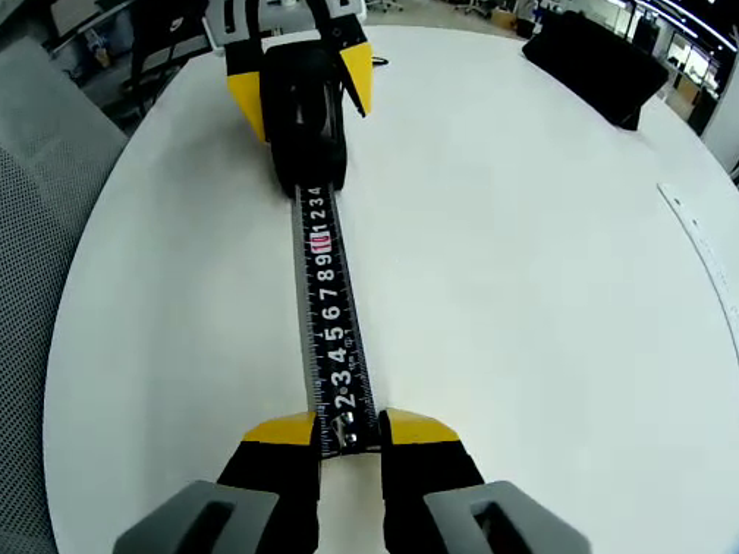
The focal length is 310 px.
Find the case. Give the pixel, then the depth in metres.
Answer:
[302,113], 0.146 metres

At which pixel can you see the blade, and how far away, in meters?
[326, 320], 0.141 meters

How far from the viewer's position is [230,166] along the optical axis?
20.9 cm

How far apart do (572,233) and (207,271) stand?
0.24 m

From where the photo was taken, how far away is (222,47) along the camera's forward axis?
133 millimetres

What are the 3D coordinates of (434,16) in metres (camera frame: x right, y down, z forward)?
(0.938, -3.312, 2.898)

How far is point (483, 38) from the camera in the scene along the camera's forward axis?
419 mm

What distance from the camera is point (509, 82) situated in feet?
1.01

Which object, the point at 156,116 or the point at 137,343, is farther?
the point at 156,116

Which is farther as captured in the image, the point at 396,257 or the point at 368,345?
the point at 396,257

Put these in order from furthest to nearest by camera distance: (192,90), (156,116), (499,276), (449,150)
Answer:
(192,90), (156,116), (449,150), (499,276)

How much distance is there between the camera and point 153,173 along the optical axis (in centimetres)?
21.0

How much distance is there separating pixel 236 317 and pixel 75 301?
0.14m

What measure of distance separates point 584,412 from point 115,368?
0.26 m

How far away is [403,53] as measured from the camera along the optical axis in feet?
1.10

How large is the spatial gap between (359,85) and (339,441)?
190 mm

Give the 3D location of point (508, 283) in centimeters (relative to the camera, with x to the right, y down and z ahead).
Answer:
(7.7, 0.4, 16.2)

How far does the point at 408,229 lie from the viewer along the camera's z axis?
7.04 inches

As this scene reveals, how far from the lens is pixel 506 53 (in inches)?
15.06
